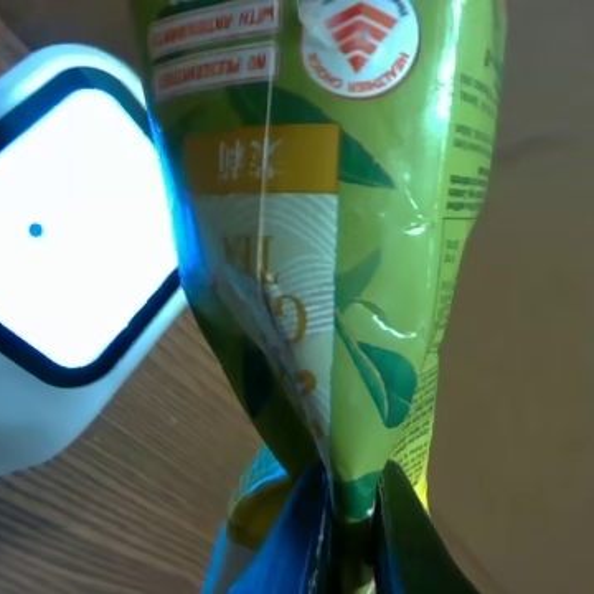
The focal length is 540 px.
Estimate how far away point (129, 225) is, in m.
0.18
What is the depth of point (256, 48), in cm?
7.4
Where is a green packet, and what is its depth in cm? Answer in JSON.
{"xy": [327, 248], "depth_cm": 7.7}
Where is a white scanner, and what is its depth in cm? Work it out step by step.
Pixel: (12, 314)
Endpoints: (9, 70), (9, 474)
Span in pixels = 474 − 70 = 404 px
Actual span ≈ 12.4 cm
Depth = focal length × actual span ÷ span in pixels = 540 × 12.4 ÷ 404 = 16.6 cm
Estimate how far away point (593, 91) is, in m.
0.21
